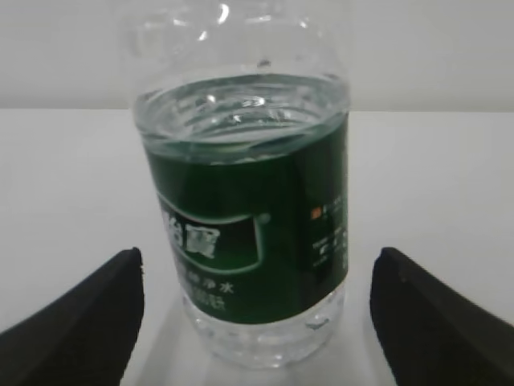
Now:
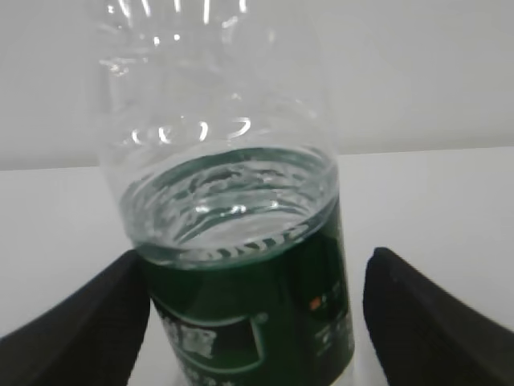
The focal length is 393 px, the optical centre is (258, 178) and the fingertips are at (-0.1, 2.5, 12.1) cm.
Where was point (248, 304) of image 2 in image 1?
[253, 203]
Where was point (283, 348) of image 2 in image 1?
[281, 252]
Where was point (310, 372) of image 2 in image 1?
[304, 281]
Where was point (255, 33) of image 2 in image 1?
out of view
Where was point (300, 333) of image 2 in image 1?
[300, 239]
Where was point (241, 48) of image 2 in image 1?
out of view
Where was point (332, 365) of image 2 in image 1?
[326, 279]
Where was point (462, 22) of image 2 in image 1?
out of view
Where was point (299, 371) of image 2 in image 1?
[295, 277]
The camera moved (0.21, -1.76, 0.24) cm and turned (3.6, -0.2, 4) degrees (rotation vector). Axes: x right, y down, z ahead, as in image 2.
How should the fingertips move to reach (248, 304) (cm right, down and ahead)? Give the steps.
Match in image 1: (253, 203)
Lens distortion: small
With the camera's turn undone = (253, 203) rotated by (-3.6, 0.2, -4) degrees = (257, 228)
Disparity in y = 228 - 304 = -76 px
Pixels from centre = 228 - 178 = 50 px
Depth = (focal length · move down - pixels from centre · move ahead) / disparity = (393 · (-1.76) - 50 · 0.24) / (-76) = (-691.68 - 12) / (-76) = -703.68 / (-76) = 9.3 cm
Right of the camera = (x - centre x) · depth / focal length = (248 - 258) · 9.3 / 393 = -0.2 cm
Down from the camera = (y - centre y) · depth / focal length = (304 - 178) · 9.3 / 393 = 3.0 cm
Offset = (right, down, depth) - fingertips = (-0.2, 3.0, 9.3) - (-0.1, 2.5, 12.1) = (-0.1, 0.5, -2.8) cm
Would the fingertips close on that exact spot? maybe
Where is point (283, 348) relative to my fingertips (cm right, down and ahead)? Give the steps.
Match in image 1: (281, 252)
Lens distortion: small
With the camera's turn undone = (281, 252) rotated by (-3.6, 0.2, -4) degrees = (289, 276)
Disparity in y = 276 - 348 = -72 px
Pixels from centre = 276 - 178 = 98 px
Depth = (focal length · move down - pixels from centre · move ahead) / disparity = (393 · (-1.76) - 98 · 0.24) / (-72) = (-691.68 - 23.52) / (-72) = -715.2 / (-72) = 9.9 cm
Right of the camera = (x - centre x) · depth / focal length = (283 - 258) · 9.9 / 393 = 0.6 cm
Down from the camera = (y - centre y) · depth / focal length = (348 - 178) · 9.9 / 393 = 4.3 cm
Offset = (right, down, depth) - fingertips = (0.6, 4.3, 9.9) - (-0.1, 2.5, 12.1) = (0.7, 1.8, -2.2) cm
Would the fingertips close on that exact spot? maybe
